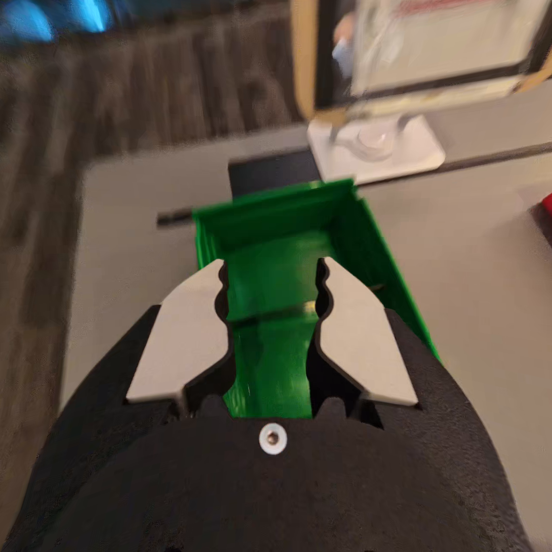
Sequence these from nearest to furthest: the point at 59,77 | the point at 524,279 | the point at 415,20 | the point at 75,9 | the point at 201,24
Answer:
the point at 415,20
the point at 524,279
the point at 59,77
the point at 201,24
the point at 75,9

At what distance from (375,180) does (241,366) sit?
385 mm

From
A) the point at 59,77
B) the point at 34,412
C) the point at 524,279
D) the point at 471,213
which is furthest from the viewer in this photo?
the point at 59,77

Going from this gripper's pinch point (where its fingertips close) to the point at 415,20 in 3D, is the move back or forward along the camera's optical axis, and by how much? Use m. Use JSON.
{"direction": "forward", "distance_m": 0.093}

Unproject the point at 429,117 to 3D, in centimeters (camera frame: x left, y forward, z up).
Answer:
(-30.6, 46.2, 31.6)

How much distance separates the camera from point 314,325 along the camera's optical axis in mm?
333

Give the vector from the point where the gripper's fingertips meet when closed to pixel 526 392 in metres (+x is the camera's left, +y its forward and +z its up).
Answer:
(-0.322, 0.153, -0.157)

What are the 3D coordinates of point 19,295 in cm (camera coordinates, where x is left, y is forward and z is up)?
(127.2, 114.9, -9.8)

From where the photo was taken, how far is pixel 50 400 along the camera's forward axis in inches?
38.59

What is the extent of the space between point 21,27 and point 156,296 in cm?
339.3

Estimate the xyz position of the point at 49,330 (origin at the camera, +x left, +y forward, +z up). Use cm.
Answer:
(105.7, 108.1, -25.6)

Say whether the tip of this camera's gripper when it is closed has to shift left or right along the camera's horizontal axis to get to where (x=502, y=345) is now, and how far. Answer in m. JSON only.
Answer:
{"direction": "right", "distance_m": 0.310}

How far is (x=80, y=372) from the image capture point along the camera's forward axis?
0.322 metres

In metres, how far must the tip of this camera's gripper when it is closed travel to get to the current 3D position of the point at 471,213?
0.417

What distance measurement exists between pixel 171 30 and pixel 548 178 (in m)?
2.727

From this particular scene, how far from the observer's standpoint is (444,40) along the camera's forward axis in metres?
0.251

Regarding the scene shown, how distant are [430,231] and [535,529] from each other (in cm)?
37.2

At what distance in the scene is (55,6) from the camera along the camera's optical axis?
2093 mm

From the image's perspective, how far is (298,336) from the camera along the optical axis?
0.329 meters

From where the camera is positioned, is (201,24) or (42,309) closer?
(42,309)

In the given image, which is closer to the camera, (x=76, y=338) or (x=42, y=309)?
(x=76, y=338)

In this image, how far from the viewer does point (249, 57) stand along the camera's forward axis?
1.727m

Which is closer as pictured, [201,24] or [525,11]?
[525,11]

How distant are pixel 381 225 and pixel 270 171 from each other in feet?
0.732

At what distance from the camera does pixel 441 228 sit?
0.378 meters

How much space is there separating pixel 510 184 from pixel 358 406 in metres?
0.546

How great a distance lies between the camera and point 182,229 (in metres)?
0.396
